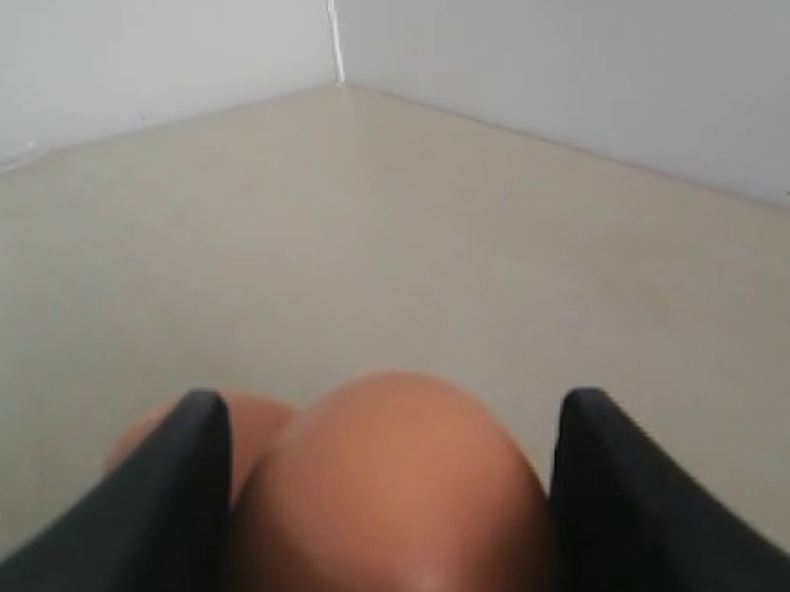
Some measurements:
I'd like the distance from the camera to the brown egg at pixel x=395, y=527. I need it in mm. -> approximately 92 millimetres
